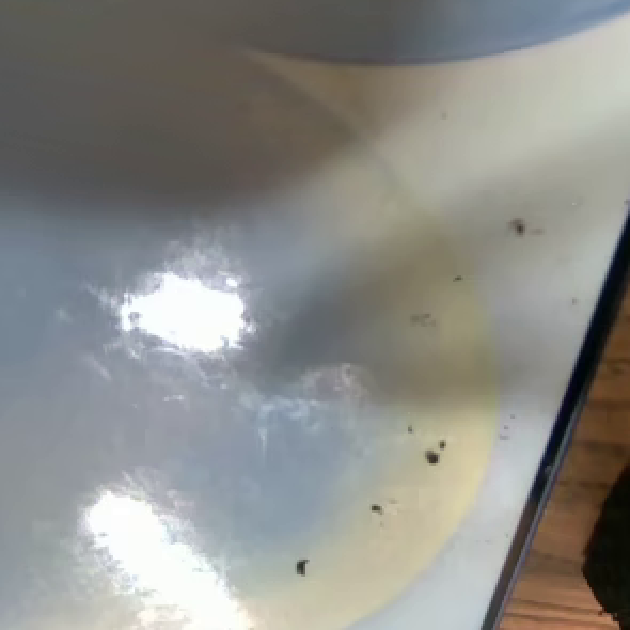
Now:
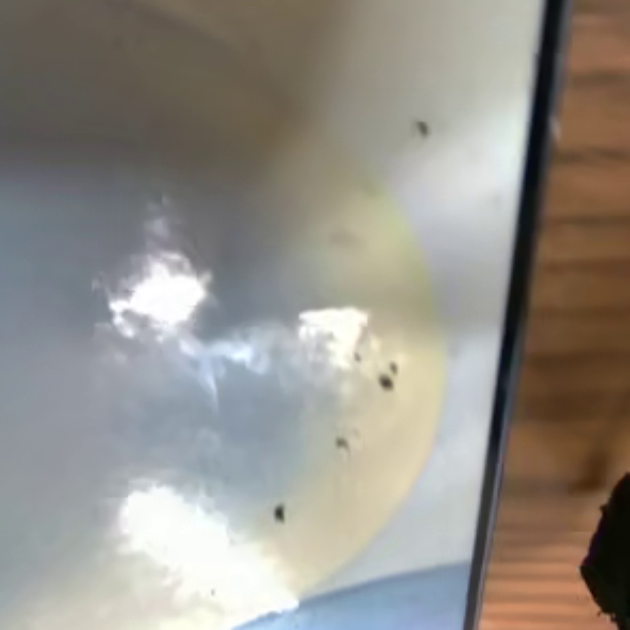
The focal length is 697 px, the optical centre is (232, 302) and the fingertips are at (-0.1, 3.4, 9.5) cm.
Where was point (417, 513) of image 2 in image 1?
[435, 584]
